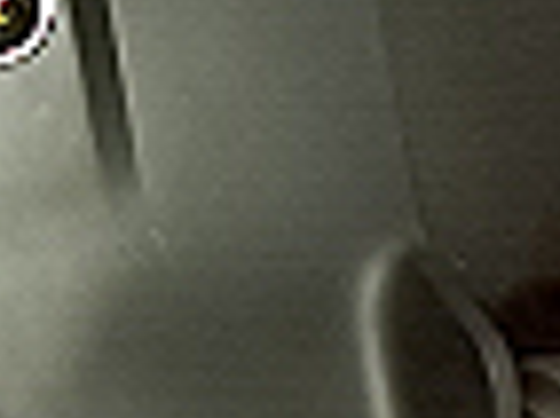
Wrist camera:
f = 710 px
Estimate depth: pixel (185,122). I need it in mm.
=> 311
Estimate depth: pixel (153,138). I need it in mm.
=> 306
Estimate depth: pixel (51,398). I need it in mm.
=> 282
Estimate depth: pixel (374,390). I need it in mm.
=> 325
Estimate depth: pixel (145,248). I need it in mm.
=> 301
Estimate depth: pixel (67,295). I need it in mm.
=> 289
